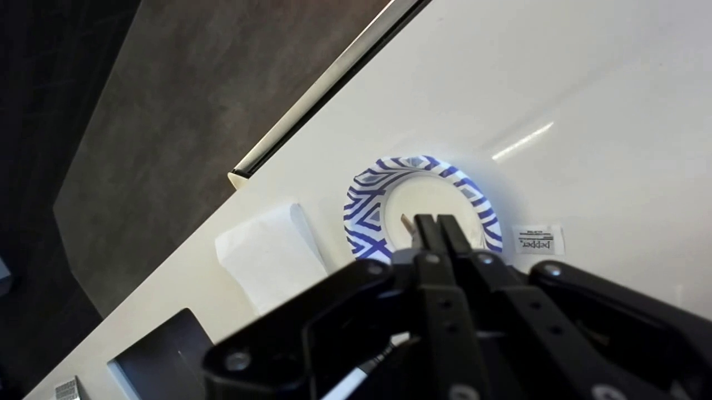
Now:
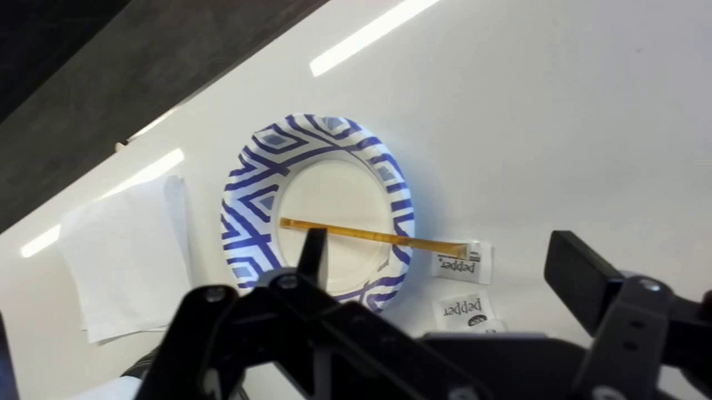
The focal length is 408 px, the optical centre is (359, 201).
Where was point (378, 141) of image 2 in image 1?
[455, 169]
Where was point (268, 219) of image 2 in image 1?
[379, 228]
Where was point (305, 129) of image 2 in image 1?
[394, 168]
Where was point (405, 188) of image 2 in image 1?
[485, 200]
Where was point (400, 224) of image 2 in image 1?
[488, 228]
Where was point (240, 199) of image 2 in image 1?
[357, 222]
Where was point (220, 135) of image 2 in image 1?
[320, 168]
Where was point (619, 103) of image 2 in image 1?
[651, 107]
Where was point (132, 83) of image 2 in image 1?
[181, 70]
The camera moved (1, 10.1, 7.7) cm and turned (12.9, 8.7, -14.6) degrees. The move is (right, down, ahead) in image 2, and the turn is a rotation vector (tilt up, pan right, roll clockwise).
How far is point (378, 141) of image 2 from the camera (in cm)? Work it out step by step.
Match in image 1: (455, 169)
Lens distortion: small
Corrected for the turn = (455, 169) rotated by (-12.9, -8.7, 14.6) degrees = (386, 277)
Disparity in y = 277 − 141 = 136 px
Pixels from centre = 277 − 201 = 76 px
Depth = (focal length × move down − pixels from centre × move ahead) ÷ disparity = (408 × 10.1 − 76 × 7.7) ÷ 136 = (4120.8 − 585.2) ÷ 136 = 3535.6 ÷ 136 = 26.0 cm
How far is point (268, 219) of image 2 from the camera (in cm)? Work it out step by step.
Match in image 1: (379, 228)
Lens distortion: small
Corrected for the turn = (379, 228) rotated by (-12.9, -8.7, 14.6) degrees = (297, 319)
Disparity in y = 319 − 219 = 100 px
Pixels from centre = 319 − 201 = 118 px
Depth = (focal length × move down − pixels from centre × move ahead) ÷ disparity = (408 × 10.1 − 118 × 7.7) ÷ 100 = (4120.8 − 908.6) ÷ 100 = 3212.2 ÷ 100 = 32.1 cm
